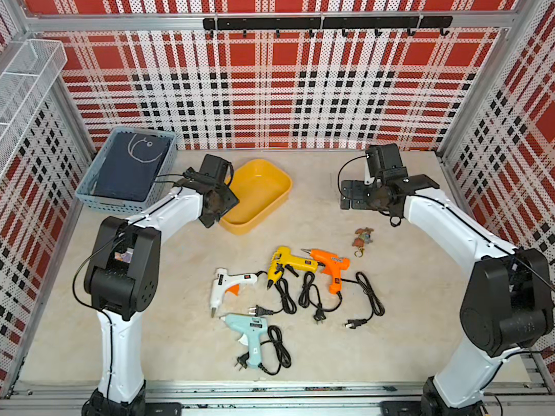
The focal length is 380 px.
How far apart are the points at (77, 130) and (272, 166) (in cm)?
61.1
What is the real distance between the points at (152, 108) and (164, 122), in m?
0.063
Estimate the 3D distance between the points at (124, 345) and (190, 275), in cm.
37.8
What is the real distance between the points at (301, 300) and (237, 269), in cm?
18.1
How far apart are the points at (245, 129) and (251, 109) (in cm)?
9.6
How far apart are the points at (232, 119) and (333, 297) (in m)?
0.628
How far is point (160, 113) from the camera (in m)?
1.178
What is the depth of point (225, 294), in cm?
92.3
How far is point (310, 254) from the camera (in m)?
0.990
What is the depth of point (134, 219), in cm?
58.9
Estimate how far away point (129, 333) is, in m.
0.573
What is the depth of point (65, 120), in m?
1.116
